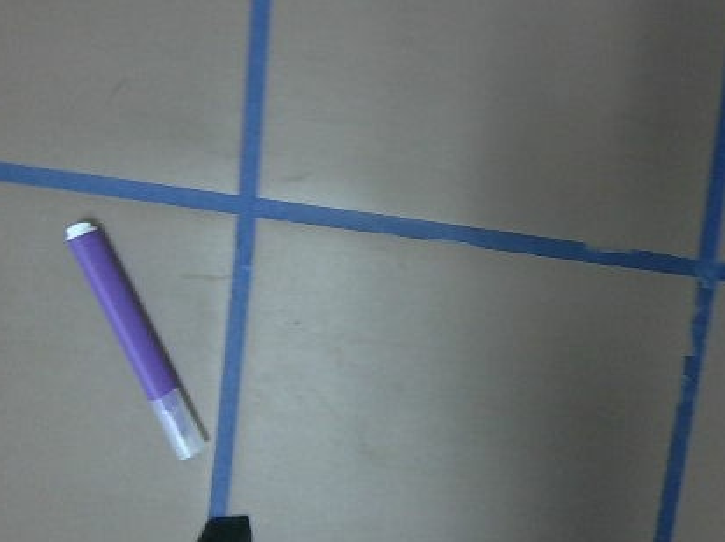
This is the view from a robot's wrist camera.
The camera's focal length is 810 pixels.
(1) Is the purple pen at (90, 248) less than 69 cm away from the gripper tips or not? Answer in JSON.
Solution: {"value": true}
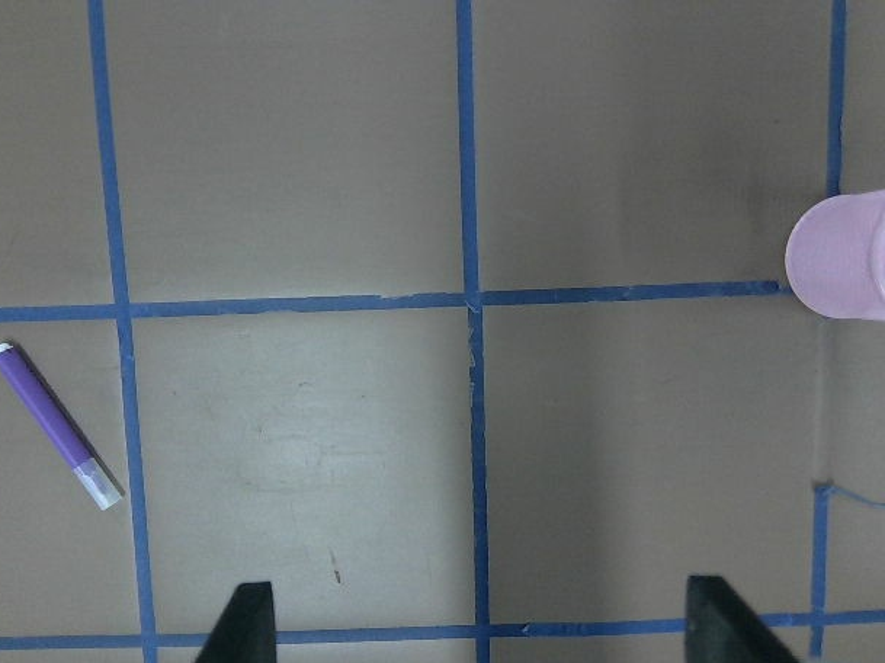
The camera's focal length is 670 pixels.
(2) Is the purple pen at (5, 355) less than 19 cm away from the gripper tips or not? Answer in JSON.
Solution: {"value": false}
